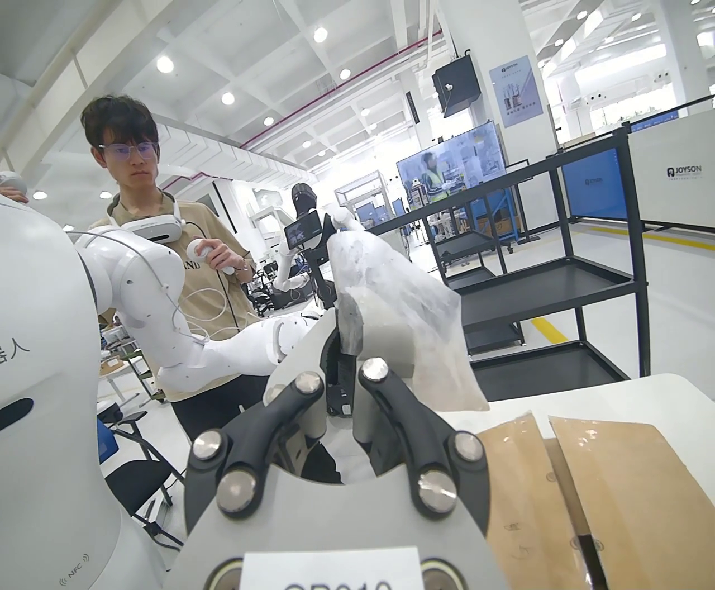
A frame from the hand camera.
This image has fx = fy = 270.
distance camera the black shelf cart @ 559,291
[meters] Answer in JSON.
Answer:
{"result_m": 0.693}
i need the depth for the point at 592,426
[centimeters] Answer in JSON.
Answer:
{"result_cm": 29.6}
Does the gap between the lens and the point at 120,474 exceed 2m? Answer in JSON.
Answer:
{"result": false}
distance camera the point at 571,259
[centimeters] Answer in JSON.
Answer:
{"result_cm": 84.2}
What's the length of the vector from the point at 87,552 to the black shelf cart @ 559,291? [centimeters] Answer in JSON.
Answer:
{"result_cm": 100.6}
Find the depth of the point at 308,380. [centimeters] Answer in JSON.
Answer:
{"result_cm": 8.4}
